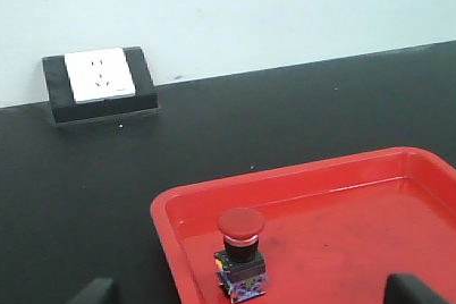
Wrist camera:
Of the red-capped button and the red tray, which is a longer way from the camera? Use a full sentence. From the camera's viewpoint, the farther of the red-capped button and the red tray is the red tray.
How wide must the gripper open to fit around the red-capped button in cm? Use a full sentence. The width of the red-capped button is 3.7 cm.
